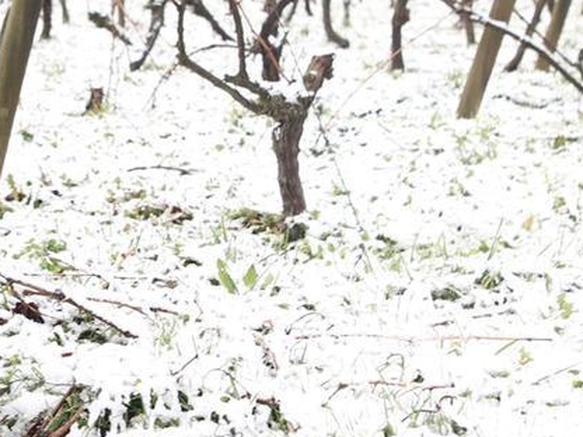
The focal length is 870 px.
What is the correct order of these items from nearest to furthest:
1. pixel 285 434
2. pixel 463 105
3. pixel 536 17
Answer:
pixel 285 434 → pixel 463 105 → pixel 536 17

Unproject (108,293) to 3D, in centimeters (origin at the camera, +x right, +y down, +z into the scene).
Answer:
(-57, 23, 266)

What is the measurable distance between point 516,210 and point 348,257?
3.47 ft

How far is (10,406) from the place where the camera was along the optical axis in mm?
2045

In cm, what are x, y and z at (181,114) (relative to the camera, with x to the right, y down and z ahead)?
(-80, -75, 623)

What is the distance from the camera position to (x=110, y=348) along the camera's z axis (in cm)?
220

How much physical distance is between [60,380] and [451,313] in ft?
4.12

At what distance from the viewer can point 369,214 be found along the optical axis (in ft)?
12.5

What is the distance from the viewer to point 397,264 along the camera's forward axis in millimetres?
3137

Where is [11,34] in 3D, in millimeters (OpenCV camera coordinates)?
(-1023, -683, 3067)

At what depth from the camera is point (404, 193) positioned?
13.6 ft

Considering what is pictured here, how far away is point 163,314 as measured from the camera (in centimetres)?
246

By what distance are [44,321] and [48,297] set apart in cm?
13

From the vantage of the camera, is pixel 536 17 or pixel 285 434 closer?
pixel 285 434

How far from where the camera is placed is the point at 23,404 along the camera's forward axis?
2037 millimetres

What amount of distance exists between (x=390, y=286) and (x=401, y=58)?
6.07 m

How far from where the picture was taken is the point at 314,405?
2083 millimetres

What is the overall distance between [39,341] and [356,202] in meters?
1.97

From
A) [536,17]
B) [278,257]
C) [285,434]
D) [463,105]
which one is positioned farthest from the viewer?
[536,17]

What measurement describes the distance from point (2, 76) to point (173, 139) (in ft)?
7.56

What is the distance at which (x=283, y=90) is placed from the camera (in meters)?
3.25

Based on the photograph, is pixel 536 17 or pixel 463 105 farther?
pixel 536 17
